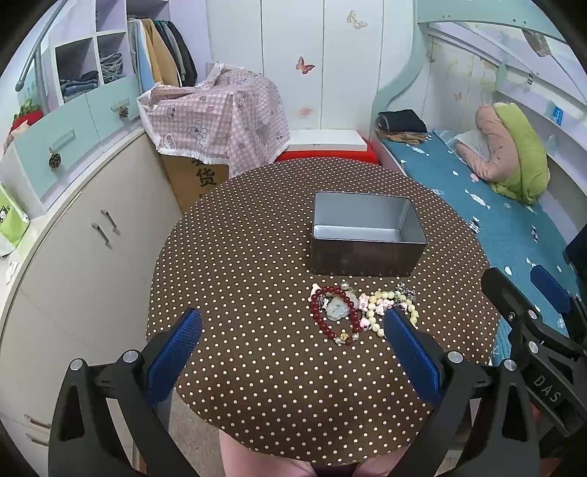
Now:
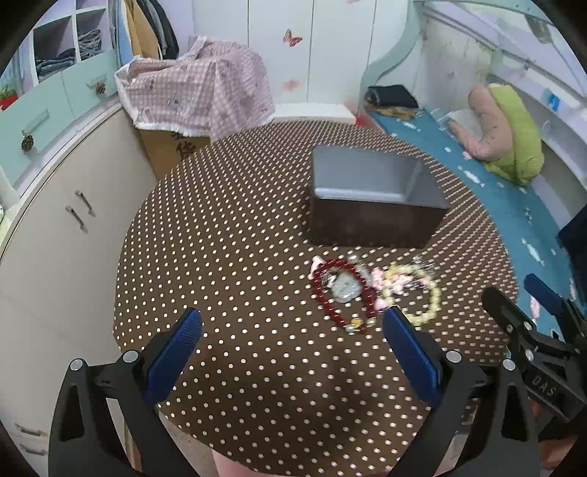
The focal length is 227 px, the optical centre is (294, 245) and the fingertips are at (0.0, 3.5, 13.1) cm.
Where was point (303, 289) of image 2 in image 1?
[303, 309]
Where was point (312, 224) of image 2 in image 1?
[313, 257]
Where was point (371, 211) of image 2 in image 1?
[362, 248]
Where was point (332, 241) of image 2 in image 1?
[329, 271]
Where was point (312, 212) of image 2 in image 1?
[312, 248]
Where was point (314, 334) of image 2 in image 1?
[310, 343]
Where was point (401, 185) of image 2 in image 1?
[393, 221]
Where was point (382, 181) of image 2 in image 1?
[375, 219]
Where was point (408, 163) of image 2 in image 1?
[398, 203]
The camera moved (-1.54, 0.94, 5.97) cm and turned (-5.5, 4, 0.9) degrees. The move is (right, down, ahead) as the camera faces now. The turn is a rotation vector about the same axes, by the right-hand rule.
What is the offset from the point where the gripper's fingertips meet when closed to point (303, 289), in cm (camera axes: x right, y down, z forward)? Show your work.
Same point in image 1: (303, 309)
Lens distortion: small
With the camera's turn undone = (303, 309) rotated by (5.5, -4, -0.9) degrees = (288, 286)
Disparity in x = 288 - 303 = -15 px
Pixels from centre = 288 - 294 = -6 px
Depth = (focal length * move right - pixels from centre * move ahead) / disparity = (227 * (-1.54) - (-6) * 5.97) / (-15) = (-349.58 - (-35.82)) / (-15) = -313.76 / (-15) = 20.9 cm
Right of the camera = (x - centre x) * depth / focal length = (303 - 294) * 20.9 / 227 = 0.8 cm
Down from the camera = (y - centre y) * depth / focal length = (289 - 245) * 20.9 / 227 = 4.1 cm
From the fingertips = (right, down, depth) - fingertips = (0.8, 4.1, 20.9) - (0.0, 3.5, 13.1) = (0.8, 0.6, 7.8) cm
Would the fingertips close on that exact spot? no
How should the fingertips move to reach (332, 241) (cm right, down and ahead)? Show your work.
Same point in image 1: (329, 271)
Lens distortion: small
With the camera's turn undone = (329, 271) rotated by (5.5, -4, -0.9) degrees = (313, 249)
Disparity in x = 313 - 332 = -19 px
Pixels from centre = 313 - 294 = 19 px
Depth = (focal length * move right - pixels from centre * move ahead) / disparity = (227 * (-1.54) - 19 * 5.97) / (-19) = (-349.58 - 113.43) / (-19) = -463.01 / (-19) = 24.4 cm
Right of the camera = (x - centre x) * depth / focal length = (332 - 294) * 24.4 / 227 = 4.1 cm
Down from the camera = (y - centre y) * depth / focal length = (241 - 245) * 24.4 / 227 = -0.4 cm
From the fingertips = (right, down, depth) - fingertips = (4.1, -0.4, 24.4) - (0.0, 3.5, 13.1) = (4.1, -3.9, 11.3) cm
Would the fingertips close on that exact spot? no
